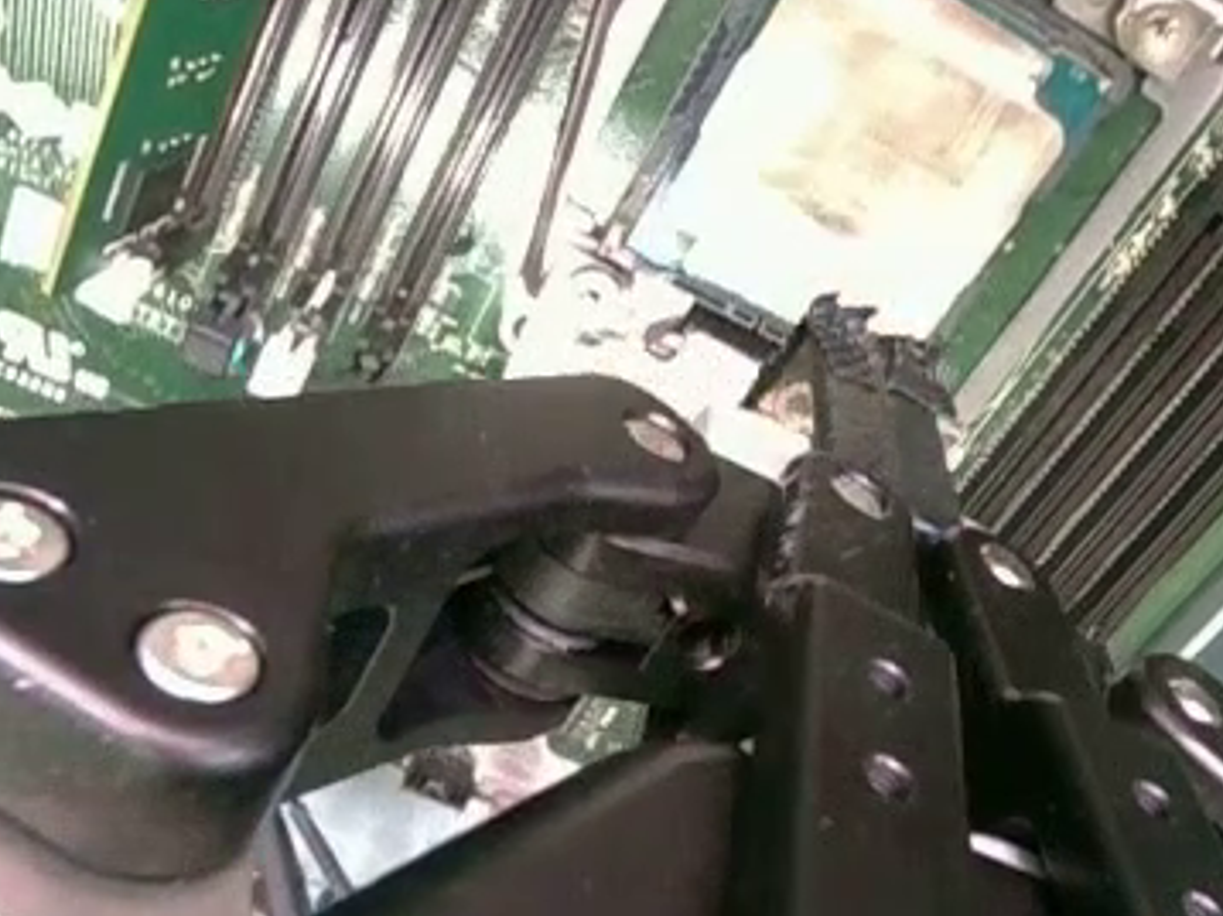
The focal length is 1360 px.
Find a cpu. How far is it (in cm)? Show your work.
Pixel: (862, 148)
Endpoints: (775, 312), (961, 2)
Size in pixels = √((961 − 775)² + (312 − 2)²) = 362 px
Real size ≈ 4.8 cm
Distance from the camera = focal length × real size ÷ size in pixels = 1360 × 4.8 ÷ 362 = 18.0 cm
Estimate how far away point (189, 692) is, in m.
0.07
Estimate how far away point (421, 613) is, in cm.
9.8
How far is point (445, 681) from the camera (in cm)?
10.7
